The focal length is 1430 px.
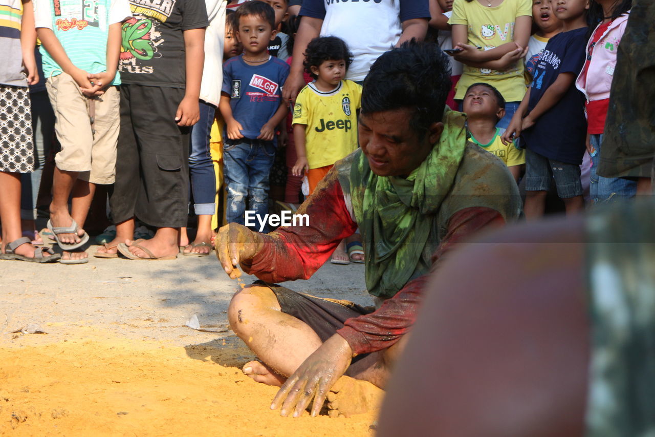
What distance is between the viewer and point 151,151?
11.1m

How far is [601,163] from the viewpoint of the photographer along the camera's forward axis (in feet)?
21.6

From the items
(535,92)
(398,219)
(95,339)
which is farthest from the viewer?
(535,92)

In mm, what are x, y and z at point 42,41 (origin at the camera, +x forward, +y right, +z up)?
(10156, -2020, 1254)

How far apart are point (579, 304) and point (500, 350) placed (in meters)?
0.07

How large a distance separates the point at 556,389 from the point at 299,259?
5.48m

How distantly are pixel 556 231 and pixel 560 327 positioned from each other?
14 centimetres

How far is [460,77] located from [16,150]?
11.7ft

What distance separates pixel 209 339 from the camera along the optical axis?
7.57 meters

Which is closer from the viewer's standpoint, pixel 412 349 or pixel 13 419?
pixel 412 349

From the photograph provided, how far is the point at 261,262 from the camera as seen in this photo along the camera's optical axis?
625cm

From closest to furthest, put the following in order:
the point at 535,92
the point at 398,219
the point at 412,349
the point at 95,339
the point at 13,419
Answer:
1. the point at 412,349
2. the point at 13,419
3. the point at 398,219
4. the point at 95,339
5. the point at 535,92

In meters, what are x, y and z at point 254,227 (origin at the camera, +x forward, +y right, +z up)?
(11.98, -0.61, -0.08)

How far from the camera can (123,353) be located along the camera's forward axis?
6859 millimetres

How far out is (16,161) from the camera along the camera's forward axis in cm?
1012

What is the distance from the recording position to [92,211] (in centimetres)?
1310

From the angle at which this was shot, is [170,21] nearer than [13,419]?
No

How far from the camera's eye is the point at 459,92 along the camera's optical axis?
11164 mm

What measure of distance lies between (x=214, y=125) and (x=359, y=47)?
175 centimetres

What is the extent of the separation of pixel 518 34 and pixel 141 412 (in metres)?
6.39

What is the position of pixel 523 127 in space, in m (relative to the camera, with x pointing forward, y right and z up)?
(10.06, 1.38, 0.64)

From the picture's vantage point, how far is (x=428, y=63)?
18.5 ft
